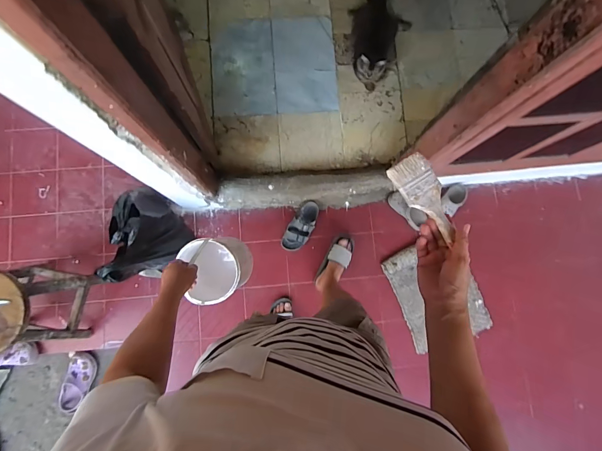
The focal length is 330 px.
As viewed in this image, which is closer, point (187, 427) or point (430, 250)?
point (187, 427)

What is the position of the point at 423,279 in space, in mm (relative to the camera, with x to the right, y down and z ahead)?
(208, 91, 556)

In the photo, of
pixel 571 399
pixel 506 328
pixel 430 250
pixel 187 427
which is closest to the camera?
pixel 187 427

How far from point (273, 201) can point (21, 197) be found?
1236mm

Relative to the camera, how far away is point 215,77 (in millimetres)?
1579

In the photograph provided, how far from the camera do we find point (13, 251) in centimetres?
156.0

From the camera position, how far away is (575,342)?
1576mm

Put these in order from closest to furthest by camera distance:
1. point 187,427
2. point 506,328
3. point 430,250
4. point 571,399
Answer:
point 187,427, point 430,250, point 571,399, point 506,328

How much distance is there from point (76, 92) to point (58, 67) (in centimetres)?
7.0

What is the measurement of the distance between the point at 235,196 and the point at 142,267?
1.644 ft

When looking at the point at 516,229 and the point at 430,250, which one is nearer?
the point at 430,250

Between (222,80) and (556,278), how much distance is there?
190.9cm

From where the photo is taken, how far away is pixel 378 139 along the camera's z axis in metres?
1.55

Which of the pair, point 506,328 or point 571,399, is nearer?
point 571,399

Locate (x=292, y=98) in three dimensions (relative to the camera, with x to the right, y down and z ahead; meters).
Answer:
(-0.042, -0.620, 1.593)

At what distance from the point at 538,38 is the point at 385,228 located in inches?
37.16

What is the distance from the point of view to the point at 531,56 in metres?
0.65

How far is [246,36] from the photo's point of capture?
162.1cm

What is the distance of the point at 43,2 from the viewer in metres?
0.41

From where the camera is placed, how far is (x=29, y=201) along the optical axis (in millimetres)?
1584

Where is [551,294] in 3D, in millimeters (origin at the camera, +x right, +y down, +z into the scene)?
(1239, 344, 1620)

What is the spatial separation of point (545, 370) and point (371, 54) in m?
1.75

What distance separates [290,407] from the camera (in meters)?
0.28
